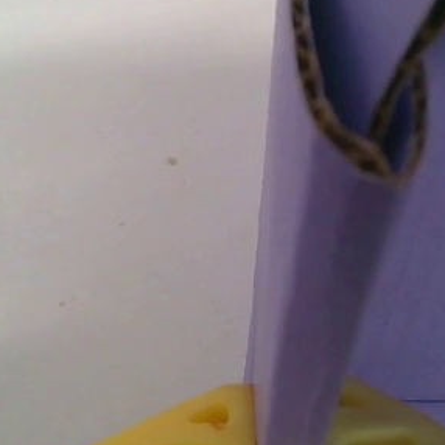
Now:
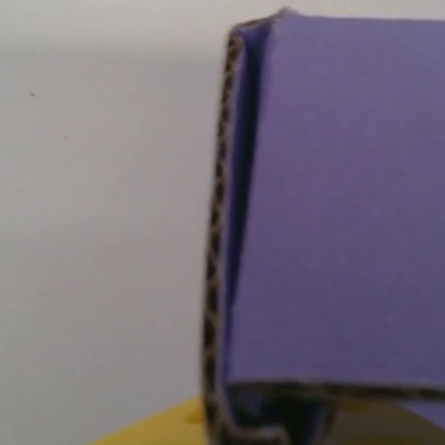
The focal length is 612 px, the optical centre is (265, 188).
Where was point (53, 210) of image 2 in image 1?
out of view
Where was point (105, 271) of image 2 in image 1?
out of view
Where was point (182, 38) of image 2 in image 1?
out of view
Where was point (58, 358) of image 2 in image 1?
out of view
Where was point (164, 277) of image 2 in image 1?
out of view
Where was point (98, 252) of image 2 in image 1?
out of view
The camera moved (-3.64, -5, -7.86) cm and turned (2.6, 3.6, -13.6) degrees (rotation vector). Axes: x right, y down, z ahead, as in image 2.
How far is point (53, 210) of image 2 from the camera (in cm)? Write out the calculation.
Match in image 1: out of view, so can't triangulate
Depth ≈ 22.3 cm
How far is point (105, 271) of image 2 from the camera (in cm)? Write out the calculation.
Match in image 1: out of view, so can't triangulate
Depth ≈ 21.7 cm
